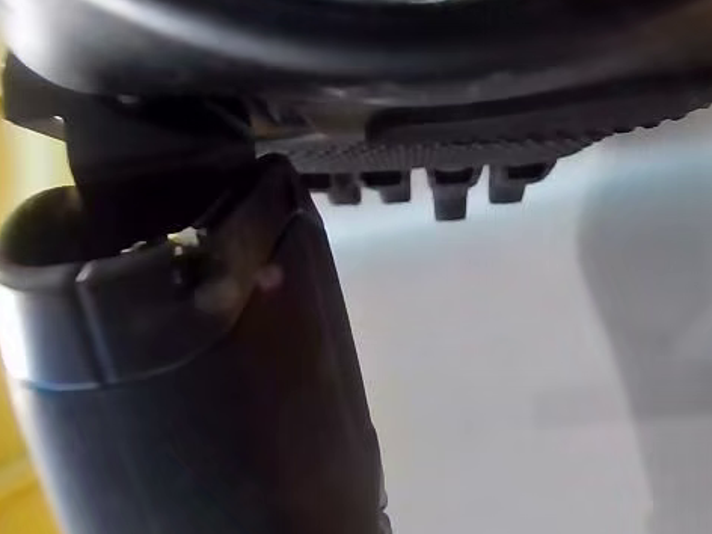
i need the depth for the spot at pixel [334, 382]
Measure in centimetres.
7.4 cm.
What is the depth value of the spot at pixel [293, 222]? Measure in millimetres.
70 mm.
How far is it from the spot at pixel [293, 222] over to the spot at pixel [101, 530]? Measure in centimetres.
4.9 cm.
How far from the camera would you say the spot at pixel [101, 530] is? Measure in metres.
0.064 m.
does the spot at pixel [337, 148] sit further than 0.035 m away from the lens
Yes.
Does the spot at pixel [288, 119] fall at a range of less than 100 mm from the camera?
Yes.
